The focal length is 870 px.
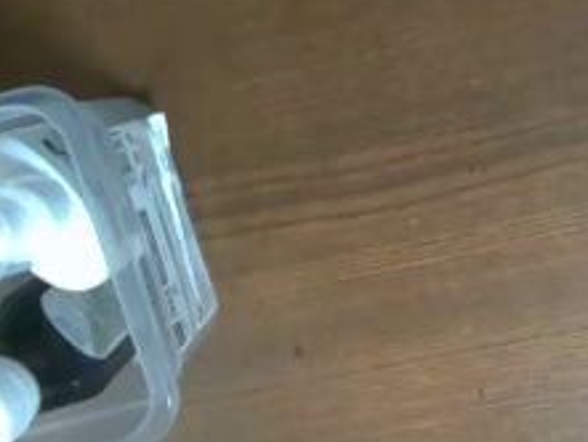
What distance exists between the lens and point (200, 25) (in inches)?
15.12

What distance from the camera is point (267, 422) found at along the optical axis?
0.420 meters

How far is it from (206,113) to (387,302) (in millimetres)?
118

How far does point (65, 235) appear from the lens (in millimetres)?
308

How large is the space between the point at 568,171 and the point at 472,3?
84 mm

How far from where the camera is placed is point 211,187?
15.74 inches

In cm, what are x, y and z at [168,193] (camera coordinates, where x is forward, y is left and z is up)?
(39.2, 5.3, 1.3)

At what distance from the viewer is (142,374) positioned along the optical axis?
13.22 inches

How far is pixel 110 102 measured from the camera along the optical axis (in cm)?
38.9

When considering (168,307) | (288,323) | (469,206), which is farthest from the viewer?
(288,323)

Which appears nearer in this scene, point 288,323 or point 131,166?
point 131,166

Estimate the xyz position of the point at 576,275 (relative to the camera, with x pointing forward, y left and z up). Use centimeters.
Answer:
(37.3, -12.6, -2.4)

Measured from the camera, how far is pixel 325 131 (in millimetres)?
383

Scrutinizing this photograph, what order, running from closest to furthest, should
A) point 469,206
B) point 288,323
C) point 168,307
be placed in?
point 168,307 → point 469,206 → point 288,323

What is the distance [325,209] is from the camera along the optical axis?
391 millimetres

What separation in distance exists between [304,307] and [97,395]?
0.100 m

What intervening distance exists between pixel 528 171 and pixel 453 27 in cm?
7.0

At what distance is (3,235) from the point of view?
11.80 inches

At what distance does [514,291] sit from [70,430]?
19.0 centimetres

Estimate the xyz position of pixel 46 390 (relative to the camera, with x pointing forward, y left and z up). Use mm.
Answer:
(344, 91, -63)

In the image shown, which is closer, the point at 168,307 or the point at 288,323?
the point at 168,307

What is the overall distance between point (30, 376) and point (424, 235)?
0.168m
